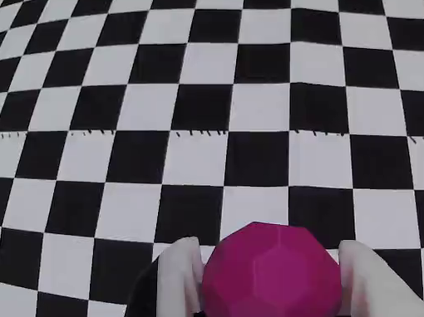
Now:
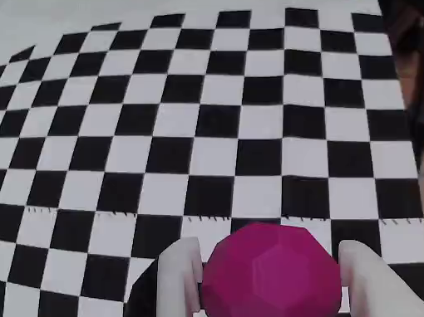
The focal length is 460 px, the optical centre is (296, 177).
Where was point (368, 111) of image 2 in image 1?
[390, 19]
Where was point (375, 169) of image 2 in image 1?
[401, 80]
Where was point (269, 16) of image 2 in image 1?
out of view
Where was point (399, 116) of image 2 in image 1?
out of view
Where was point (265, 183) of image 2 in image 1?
[271, 92]
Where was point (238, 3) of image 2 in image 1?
out of view
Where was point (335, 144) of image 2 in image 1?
[354, 51]
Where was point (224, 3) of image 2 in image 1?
out of view
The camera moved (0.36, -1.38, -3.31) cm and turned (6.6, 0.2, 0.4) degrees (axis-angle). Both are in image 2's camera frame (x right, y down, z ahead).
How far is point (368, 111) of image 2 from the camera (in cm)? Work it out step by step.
In image 1: (390, 19)
Lens distortion: too large to triangulate
Estimated depth: about 21.8 cm
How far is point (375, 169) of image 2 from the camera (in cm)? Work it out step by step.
In image 1: (401, 80)
Lens distortion: too large to triangulate
Estimated depth: about 19.9 cm
